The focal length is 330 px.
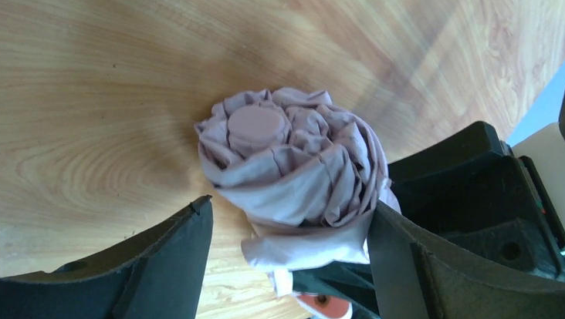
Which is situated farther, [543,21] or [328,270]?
[543,21]

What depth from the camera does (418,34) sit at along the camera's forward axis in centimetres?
21.7

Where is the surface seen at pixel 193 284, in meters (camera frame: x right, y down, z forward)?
(-0.032, 0.045, 0.119)

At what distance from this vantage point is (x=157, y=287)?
87 millimetres

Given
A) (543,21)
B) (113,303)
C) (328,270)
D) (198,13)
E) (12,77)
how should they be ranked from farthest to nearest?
(543,21), (328,270), (198,13), (12,77), (113,303)

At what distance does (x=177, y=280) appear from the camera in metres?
0.102

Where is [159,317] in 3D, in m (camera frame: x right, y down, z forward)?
(-0.033, 0.042, 0.088)

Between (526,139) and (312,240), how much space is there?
0.407ft

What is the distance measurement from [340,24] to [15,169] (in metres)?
0.146

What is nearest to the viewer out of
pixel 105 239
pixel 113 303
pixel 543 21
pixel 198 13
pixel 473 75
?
pixel 113 303

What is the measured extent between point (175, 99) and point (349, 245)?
0.296 ft

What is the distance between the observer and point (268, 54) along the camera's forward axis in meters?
0.146

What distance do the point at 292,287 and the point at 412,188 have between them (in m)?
0.090

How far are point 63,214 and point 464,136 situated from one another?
0.597ft

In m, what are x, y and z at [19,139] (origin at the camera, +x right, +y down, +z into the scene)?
(-0.079, -0.006, 0.101)

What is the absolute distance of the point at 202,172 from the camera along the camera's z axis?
158mm

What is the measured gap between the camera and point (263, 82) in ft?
0.500

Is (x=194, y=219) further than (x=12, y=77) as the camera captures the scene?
Yes

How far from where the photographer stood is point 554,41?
471 millimetres

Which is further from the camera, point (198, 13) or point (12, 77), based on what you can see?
point (198, 13)

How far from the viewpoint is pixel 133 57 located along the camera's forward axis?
11.0 centimetres

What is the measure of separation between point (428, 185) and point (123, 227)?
0.151 meters

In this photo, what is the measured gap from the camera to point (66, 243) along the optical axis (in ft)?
0.429
